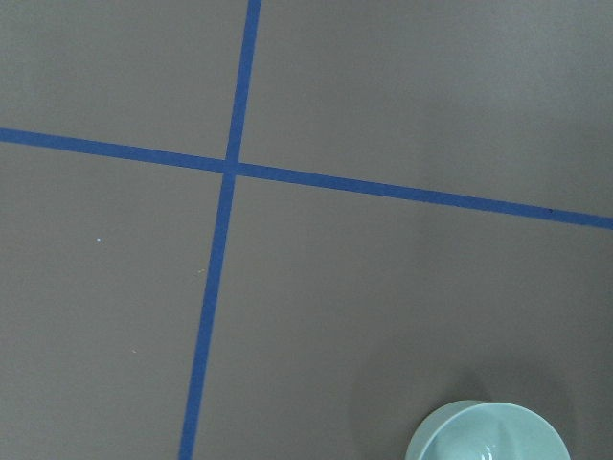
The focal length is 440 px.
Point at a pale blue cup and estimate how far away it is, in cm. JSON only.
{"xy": [465, 430], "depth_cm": 35.0}
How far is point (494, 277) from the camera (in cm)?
36.5
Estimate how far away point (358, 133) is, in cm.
35.9
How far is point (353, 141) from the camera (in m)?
0.358
